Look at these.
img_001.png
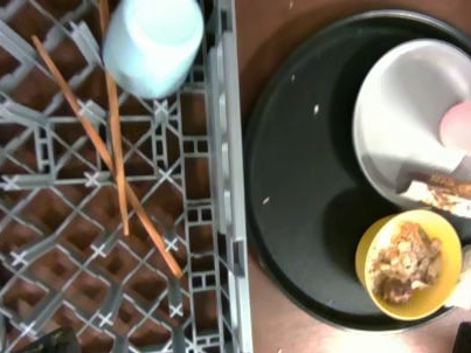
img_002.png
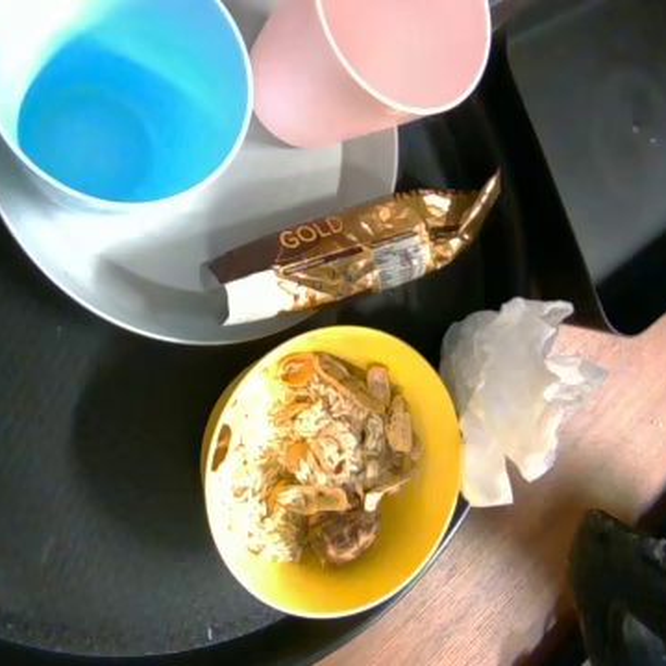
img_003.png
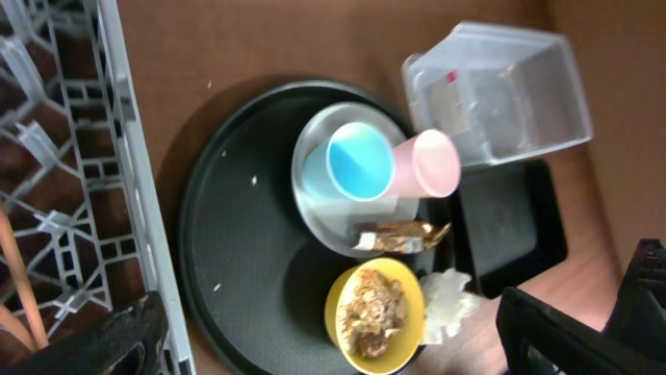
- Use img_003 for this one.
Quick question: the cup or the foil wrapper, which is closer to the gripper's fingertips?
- the cup
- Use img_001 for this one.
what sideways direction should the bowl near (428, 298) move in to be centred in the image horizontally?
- left
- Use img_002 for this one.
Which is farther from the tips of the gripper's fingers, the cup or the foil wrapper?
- the foil wrapper
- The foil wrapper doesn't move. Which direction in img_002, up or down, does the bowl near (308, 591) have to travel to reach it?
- up
